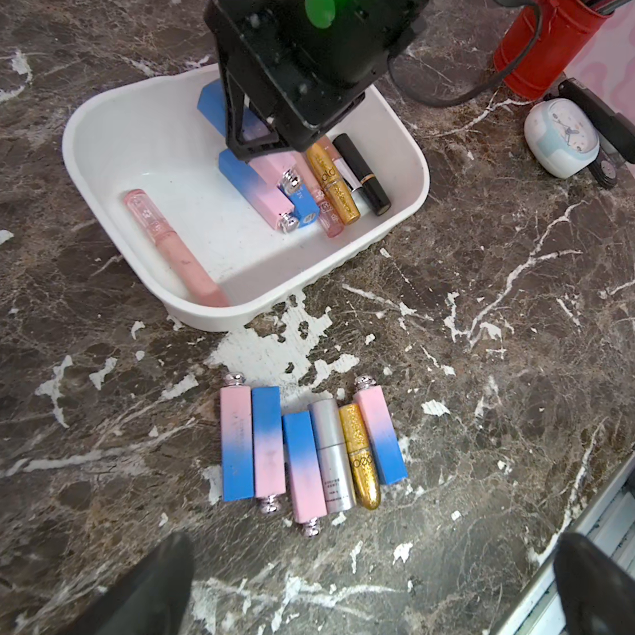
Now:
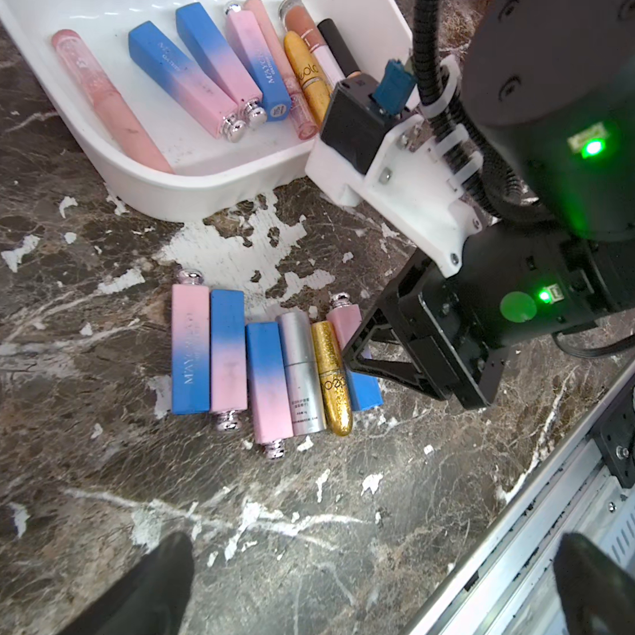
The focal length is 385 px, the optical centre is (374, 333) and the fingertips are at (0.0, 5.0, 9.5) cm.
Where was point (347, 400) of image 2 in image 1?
[374, 476]
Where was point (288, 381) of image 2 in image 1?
[320, 464]
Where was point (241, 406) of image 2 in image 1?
[281, 490]
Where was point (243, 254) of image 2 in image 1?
[278, 350]
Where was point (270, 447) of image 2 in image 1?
[307, 525]
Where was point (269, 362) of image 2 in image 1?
[303, 447]
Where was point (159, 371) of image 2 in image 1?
[212, 462]
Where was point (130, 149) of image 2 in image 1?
[184, 277]
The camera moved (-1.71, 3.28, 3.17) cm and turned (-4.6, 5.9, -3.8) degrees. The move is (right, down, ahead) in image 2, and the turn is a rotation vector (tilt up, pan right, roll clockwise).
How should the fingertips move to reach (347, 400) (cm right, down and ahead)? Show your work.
Same point in image 1: (374, 476)
Lens distortion: small, but non-square pixels can throw off triangulation
Depth ≈ 26.1 cm
Right of the camera ≈ -1.8 cm
Down from the camera ≈ 4.3 cm
Offset = (right, down, depth) − fingertips = (-1.8, 4.3, 26.1) − (0.0, 5.0, 9.5) = (-1.8, -0.7, 16.6) cm
Between the fingers? no
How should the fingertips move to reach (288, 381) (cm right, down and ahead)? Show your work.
Same point in image 1: (320, 464)
Lens distortion: small, but non-square pixels can throw off triangulation
Depth ≈ 24.3 cm
Right of the camera ≈ -5.4 cm
Down from the camera ≈ 2.8 cm
Offset = (right, down, depth) − fingertips = (-5.4, 2.8, 24.3) − (0.0, 5.0, 9.5) = (-5.4, -2.2, 14.8) cm
Between the fingers? no
